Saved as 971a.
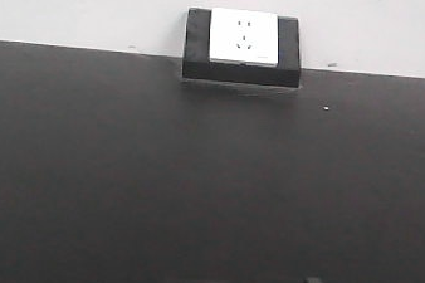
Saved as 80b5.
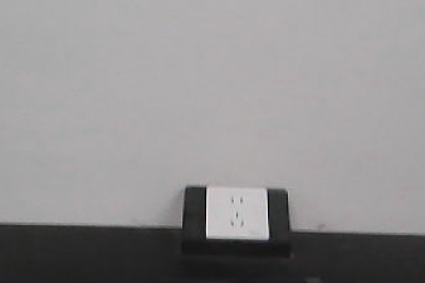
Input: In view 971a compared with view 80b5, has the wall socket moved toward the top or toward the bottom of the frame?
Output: Toward the top
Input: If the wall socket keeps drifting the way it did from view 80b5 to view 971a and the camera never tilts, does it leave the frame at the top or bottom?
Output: Top
